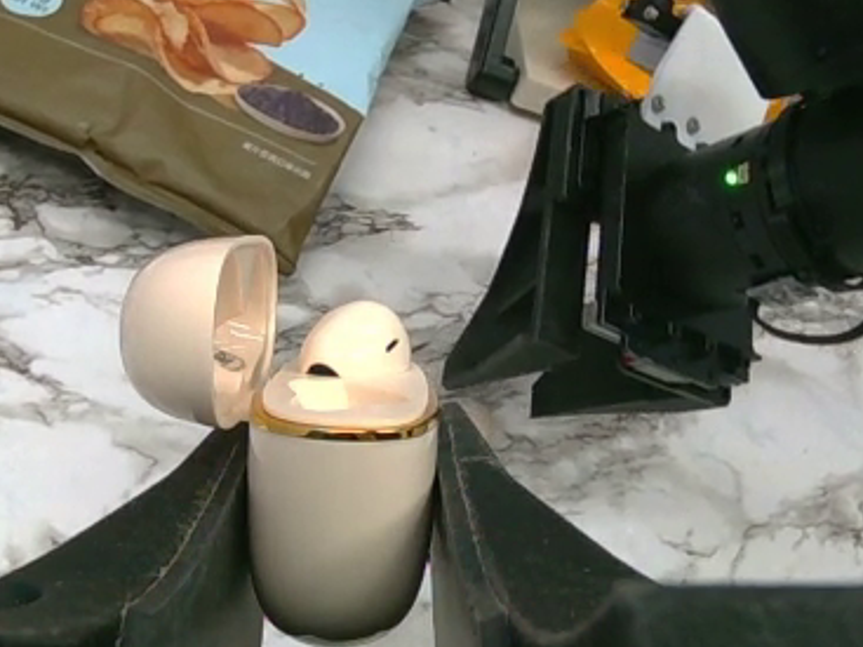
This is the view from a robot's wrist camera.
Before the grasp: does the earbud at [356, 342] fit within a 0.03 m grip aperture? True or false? true
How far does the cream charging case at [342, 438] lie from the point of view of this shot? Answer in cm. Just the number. 10.6
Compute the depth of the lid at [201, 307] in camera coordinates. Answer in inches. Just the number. 4.6
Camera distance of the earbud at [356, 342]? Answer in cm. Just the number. 13.0
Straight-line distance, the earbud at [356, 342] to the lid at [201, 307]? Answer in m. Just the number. 0.024
